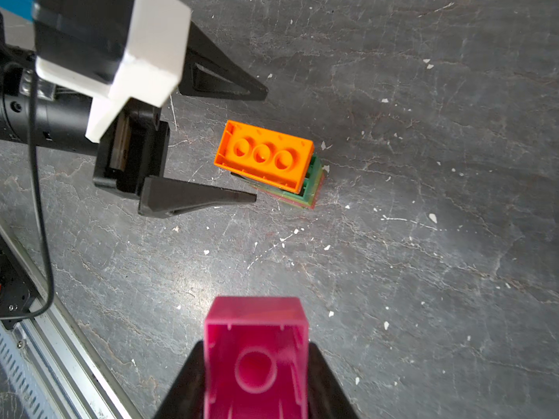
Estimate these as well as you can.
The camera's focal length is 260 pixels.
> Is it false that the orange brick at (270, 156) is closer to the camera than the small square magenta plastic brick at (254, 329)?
yes
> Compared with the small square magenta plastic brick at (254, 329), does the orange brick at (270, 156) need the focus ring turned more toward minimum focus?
no
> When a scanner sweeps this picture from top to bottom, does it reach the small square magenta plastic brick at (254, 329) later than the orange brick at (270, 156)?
yes
